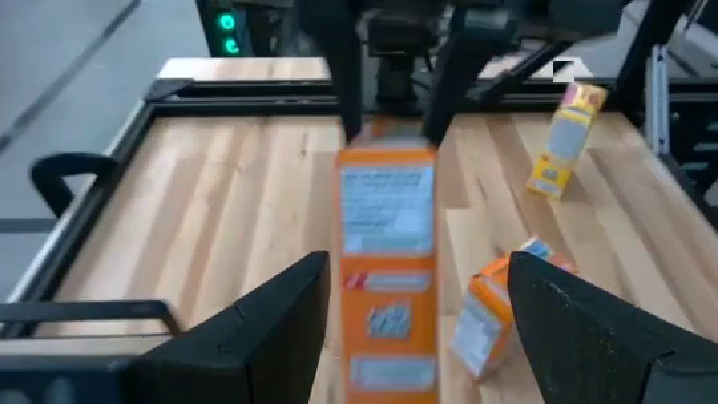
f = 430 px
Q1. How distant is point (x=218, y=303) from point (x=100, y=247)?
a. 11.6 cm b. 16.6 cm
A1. b

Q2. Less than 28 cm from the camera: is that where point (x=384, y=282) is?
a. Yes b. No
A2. a

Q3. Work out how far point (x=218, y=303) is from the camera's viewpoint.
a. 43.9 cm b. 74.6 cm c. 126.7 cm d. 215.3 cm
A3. a

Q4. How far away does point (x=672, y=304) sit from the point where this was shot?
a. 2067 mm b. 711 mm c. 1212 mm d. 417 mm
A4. d

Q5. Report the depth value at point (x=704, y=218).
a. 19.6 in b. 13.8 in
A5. a

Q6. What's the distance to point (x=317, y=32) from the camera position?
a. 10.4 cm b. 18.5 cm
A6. b

